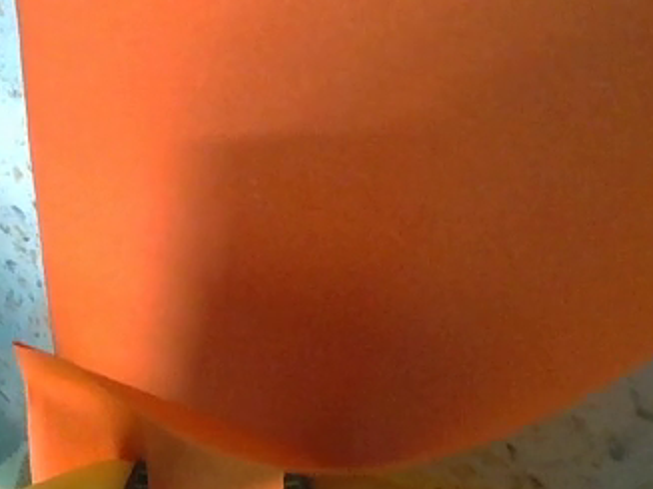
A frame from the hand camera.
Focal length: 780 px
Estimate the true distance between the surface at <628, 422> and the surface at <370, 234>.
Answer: about 28 mm
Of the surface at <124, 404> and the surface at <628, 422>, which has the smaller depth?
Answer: the surface at <628, 422>
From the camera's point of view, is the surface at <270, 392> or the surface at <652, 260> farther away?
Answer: the surface at <270, 392>
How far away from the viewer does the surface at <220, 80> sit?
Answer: about 82 mm
